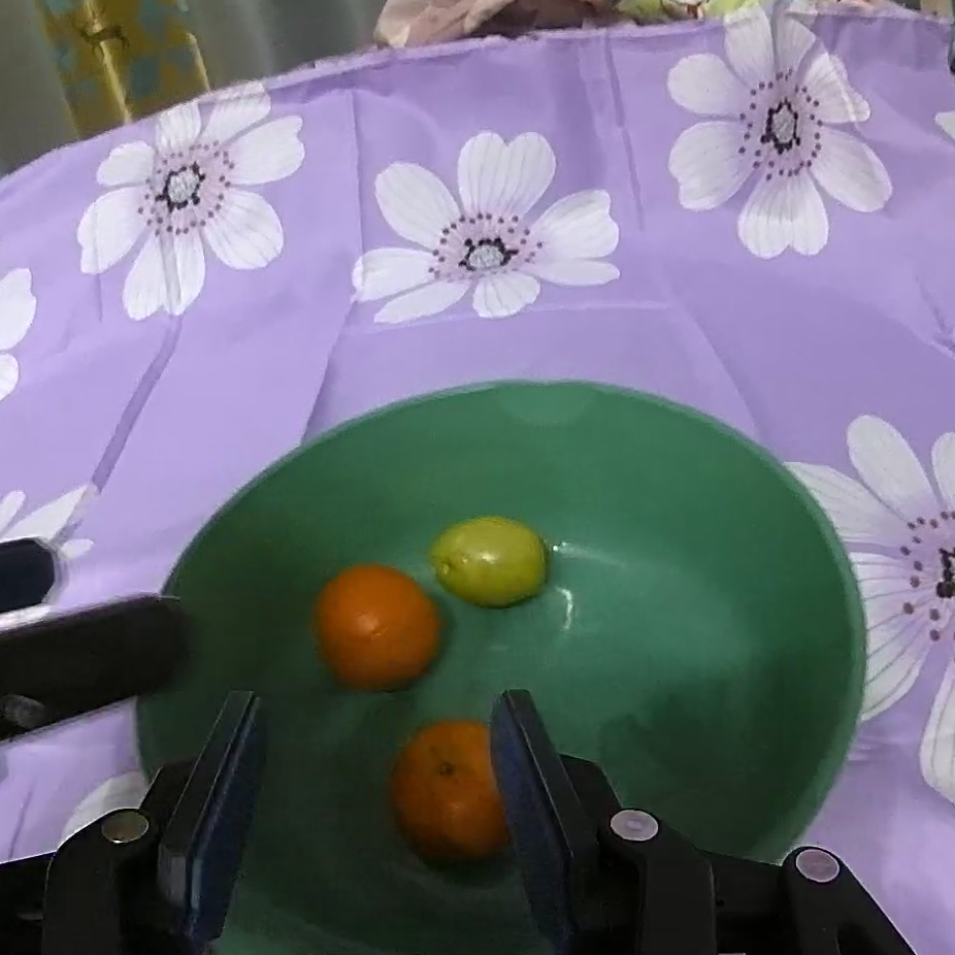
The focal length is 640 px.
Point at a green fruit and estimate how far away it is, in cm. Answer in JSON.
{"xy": [493, 563], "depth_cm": 23.2}
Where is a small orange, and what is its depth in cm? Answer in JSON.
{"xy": [373, 615], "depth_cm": 21.7}
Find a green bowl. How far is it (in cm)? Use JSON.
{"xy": [688, 647], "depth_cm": 20.5}
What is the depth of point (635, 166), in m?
0.456
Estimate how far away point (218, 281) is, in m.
0.528
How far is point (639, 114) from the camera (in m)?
0.427
